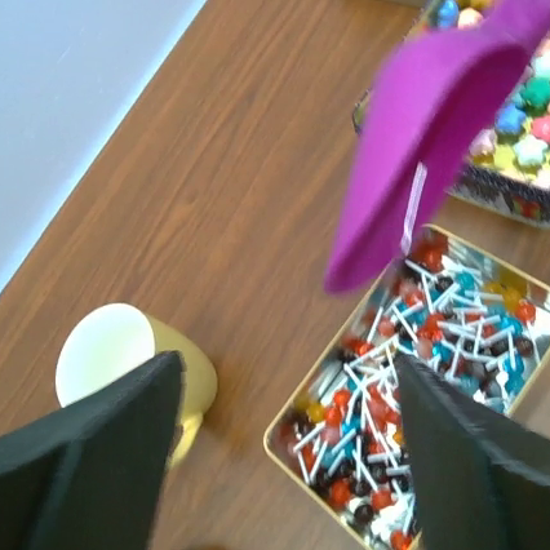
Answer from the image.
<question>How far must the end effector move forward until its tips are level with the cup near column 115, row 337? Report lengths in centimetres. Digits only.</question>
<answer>12.7</answer>
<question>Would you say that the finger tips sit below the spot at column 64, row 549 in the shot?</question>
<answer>Nope.</answer>
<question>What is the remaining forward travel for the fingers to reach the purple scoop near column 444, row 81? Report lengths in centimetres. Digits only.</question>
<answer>8.7</answer>
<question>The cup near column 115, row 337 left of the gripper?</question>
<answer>Yep.</answer>
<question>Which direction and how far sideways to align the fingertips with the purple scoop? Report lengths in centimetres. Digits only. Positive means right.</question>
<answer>5.3</answer>
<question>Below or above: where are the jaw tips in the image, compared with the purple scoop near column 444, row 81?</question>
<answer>Below.</answer>
